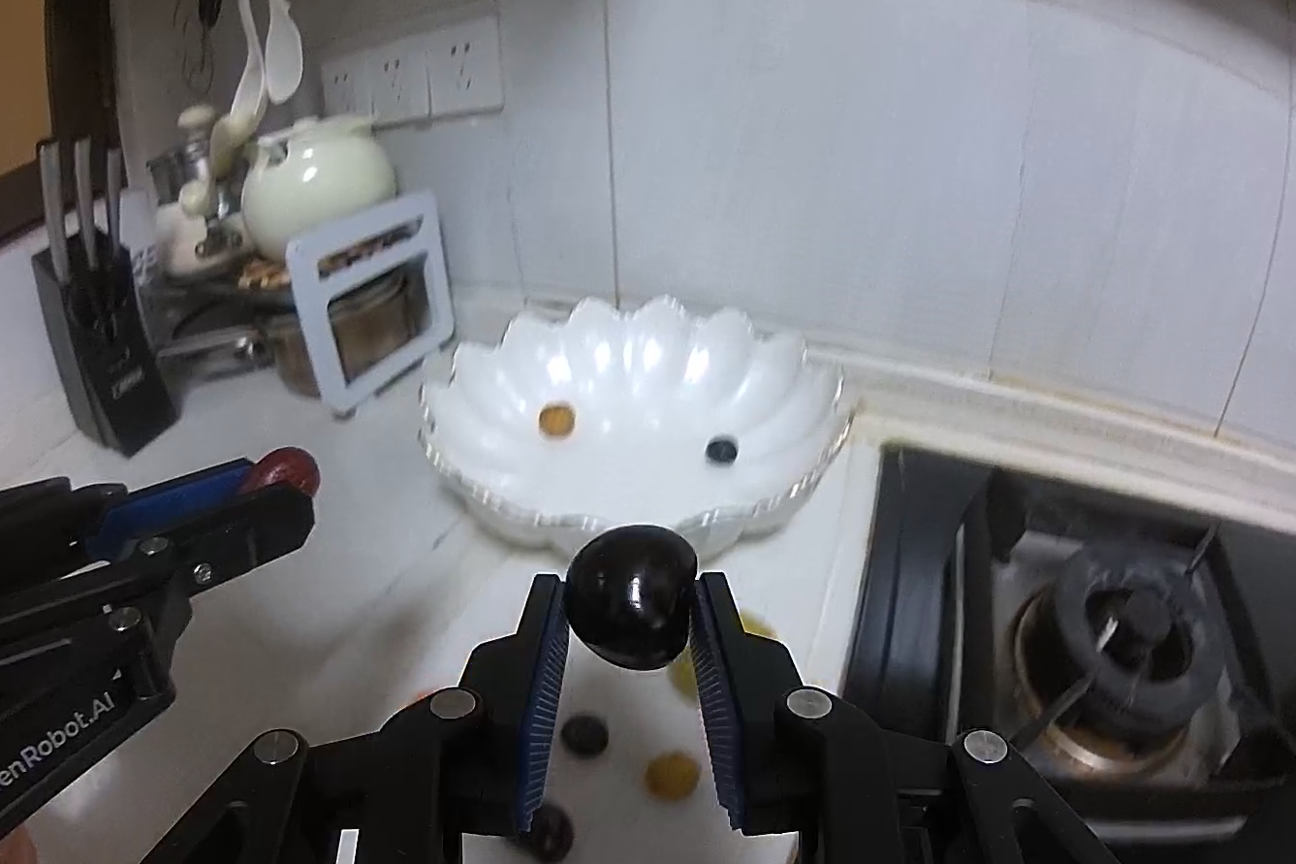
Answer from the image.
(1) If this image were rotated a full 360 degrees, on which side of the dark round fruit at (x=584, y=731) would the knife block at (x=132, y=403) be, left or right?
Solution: left
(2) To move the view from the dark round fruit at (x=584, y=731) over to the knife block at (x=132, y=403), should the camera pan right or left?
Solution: left
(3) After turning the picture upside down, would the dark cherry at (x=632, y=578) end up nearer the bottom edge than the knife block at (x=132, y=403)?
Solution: no
